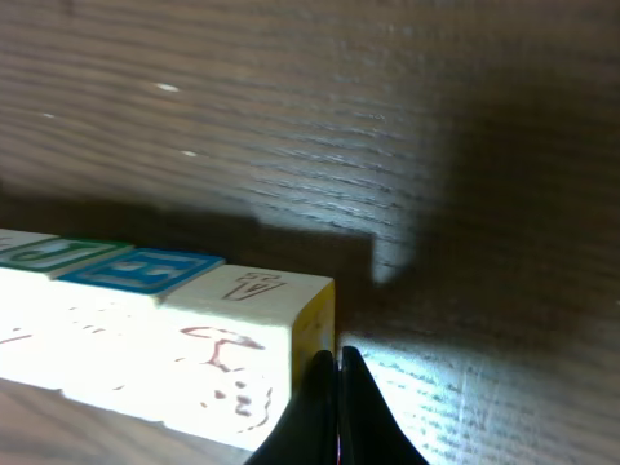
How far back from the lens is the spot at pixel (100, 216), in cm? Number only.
12.7
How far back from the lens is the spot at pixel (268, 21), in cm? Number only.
9.7
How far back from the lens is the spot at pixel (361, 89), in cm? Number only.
9.2
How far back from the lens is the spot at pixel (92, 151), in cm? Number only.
12.3
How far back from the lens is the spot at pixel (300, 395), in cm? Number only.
7.1
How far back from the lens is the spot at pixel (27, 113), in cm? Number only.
12.8
